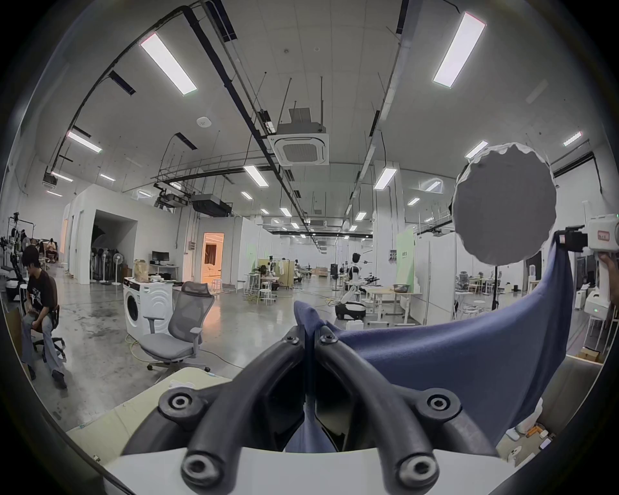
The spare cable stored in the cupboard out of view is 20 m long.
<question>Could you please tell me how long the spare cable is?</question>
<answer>It is 20 m long.</answer>
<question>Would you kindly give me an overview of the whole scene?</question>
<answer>The photo shows a spacious, bright room with a glossy grey floor, long ceiling lights and exposed ducts and rails. A black gripper in the foreground holds blue-purple cloth that stretches towards the right, where a round, pale disc stands on a pole. On the left are a seated person, a white front-loading washing machine and a grey office chair.</answer>
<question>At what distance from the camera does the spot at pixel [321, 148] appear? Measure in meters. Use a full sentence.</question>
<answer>The distance from the camera to the spot at pixel [321, 148] is 2.92 m.</answer>
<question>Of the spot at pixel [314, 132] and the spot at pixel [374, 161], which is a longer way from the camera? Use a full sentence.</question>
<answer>Between the spot at pixel [314, 132] and the spot at pixel [374, 161], the object deeper in the scene is the spot at pixel [374, 161].</answer>
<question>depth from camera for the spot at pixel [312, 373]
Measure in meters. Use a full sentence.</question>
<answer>The spot at pixel [312, 373] is at a depth of 0.08 m.</answer>
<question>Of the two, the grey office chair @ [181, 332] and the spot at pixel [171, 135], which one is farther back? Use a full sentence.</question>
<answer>In terms of distance to the camera, between the grey office chair @ [181, 332] and the spot at pixel [171, 135] the larger belongs to the spot at pixel [171, 135].</answer>
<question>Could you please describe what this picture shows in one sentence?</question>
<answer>It is a fisheye view of a large indoor workspace, with a black gripper in the foreground holding a piece of blue-purple fabric.</answer>
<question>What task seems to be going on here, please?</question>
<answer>A piece of blue-purple fabric seems to be being held up and handled by grippers.</answer>
